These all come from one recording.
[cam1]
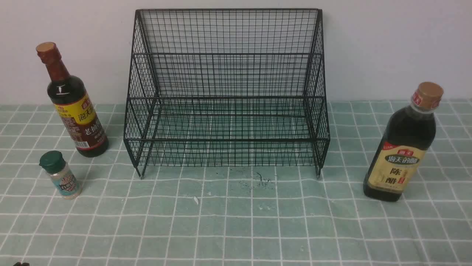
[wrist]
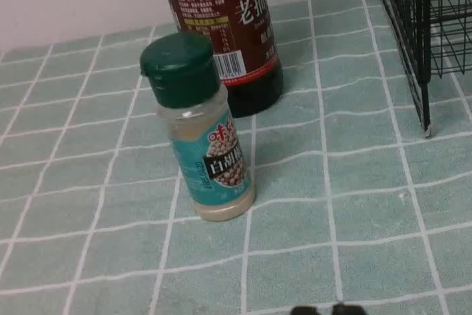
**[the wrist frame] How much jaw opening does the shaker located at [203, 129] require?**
3.4 cm

